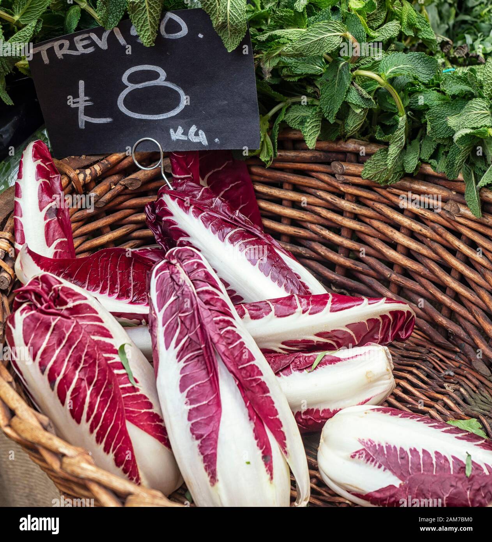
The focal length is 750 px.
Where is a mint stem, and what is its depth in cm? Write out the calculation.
Location: (383, 86)
Edge pixels: (357, 69), (404, 112)
Span in pixels = √((404 - 357)² + (112 - 69)²) = 64 px
Real span ≈ 4.8 cm
Distance from the camera = focal length × real span / span in pixels = 750 × 4.8 / 64 = 56.2 cm
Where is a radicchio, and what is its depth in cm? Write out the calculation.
Location: (218, 393)
Edge pixels: (168, 252), (264, 505)
Span in pixels = √((264 - 168)² + (505 - 252)²) = 271 px
Real span ≈ 16.5 cm
Distance from the camera = focal length × real span / span in pixels = 750 × 16.5 / 271 = 45.7 cm
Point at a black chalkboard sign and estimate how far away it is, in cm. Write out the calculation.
Location: (146, 89)
Edge pixels: (36, 89), (255, 89)
Span in pixels = 255 - 36 = 219 px
Real span ≈ 17.7 cm
Distance from the camera = focal length × real span / span in pixels = 750 × 17.7 / 219 = 60.6 cm
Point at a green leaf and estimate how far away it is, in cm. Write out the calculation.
Location: (318, 39)
Edge pixels: (284, 52), (345, 27)
Span in pixels = √((345 - 284)² + (52 - 27)²) = 66 px
Real span ≈ 4.8 cm
Distance from the camera = focal length × real span / span in pixels = 750 × 4.8 / 66 = 54.5 cm
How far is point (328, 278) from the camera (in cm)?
66.3
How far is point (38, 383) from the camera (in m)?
0.448
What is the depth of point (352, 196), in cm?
63.3
